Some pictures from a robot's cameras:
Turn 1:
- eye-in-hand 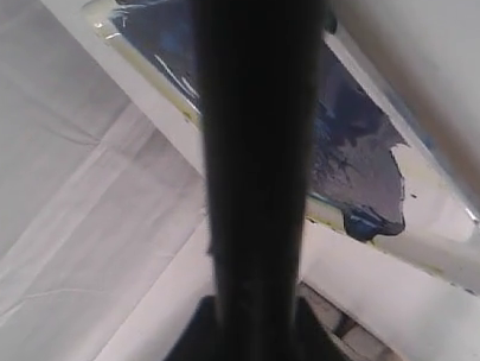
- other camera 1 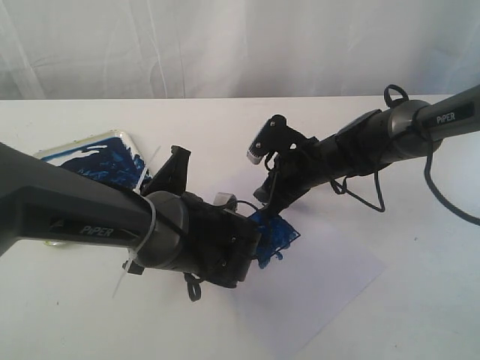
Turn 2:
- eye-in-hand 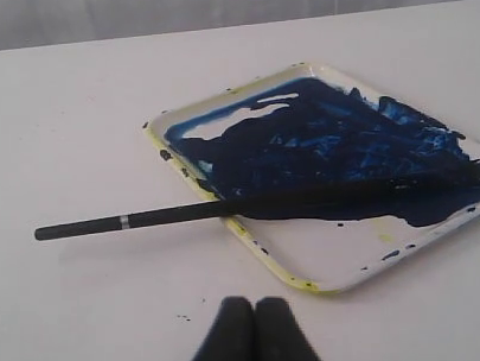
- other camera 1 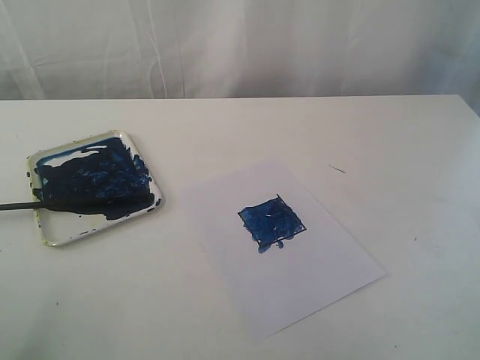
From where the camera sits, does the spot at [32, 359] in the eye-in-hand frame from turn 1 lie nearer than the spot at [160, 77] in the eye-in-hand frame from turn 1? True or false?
False.

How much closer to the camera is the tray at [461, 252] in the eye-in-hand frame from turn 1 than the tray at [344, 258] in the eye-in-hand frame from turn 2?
9.4 centimetres.

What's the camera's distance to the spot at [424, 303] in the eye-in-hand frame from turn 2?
About 32.0 centimetres.

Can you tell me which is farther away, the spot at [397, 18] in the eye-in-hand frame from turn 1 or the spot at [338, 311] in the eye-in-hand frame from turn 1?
The spot at [338, 311] in the eye-in-hand frame from turn 1.

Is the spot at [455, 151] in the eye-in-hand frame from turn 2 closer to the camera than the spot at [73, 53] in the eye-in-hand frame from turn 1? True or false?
True.

